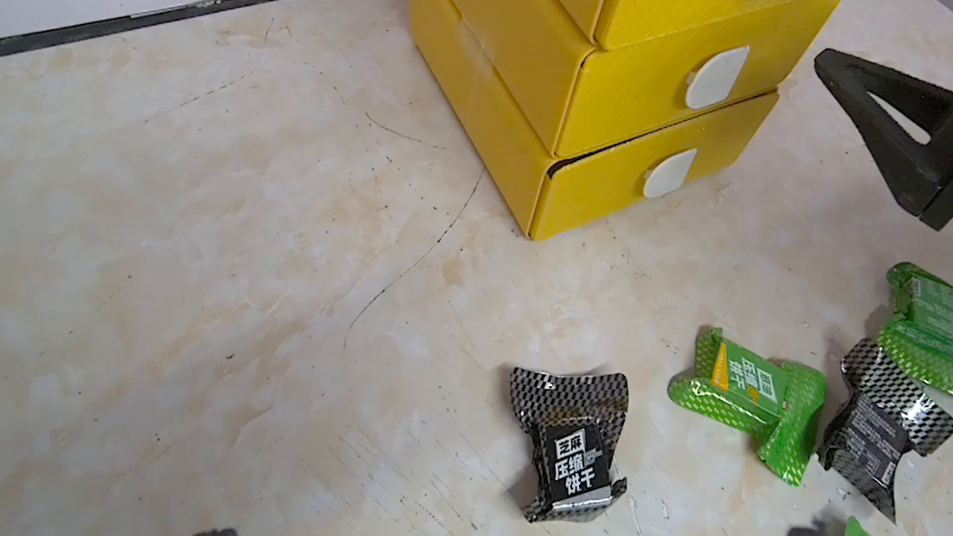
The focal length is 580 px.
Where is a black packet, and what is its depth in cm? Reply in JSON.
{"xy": [569, 411], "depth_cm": 31.8}
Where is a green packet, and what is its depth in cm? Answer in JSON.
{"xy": [747, 393], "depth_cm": 32.9}
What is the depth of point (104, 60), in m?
0.408
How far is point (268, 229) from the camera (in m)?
0.357
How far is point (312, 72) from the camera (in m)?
0.433
